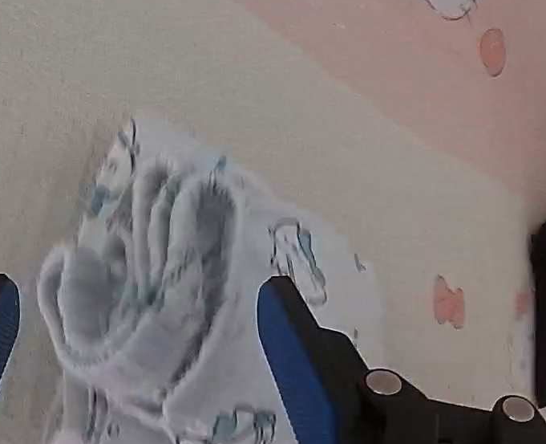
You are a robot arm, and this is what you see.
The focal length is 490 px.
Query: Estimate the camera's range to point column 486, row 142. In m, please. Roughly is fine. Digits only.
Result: 0.55
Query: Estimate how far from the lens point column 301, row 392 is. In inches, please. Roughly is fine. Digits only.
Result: 4
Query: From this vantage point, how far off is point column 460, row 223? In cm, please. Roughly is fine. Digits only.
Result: 46
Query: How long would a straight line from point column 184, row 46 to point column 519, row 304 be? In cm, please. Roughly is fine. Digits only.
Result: 47
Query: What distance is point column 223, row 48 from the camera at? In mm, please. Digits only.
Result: 275
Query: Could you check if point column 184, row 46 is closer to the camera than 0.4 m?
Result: Yes
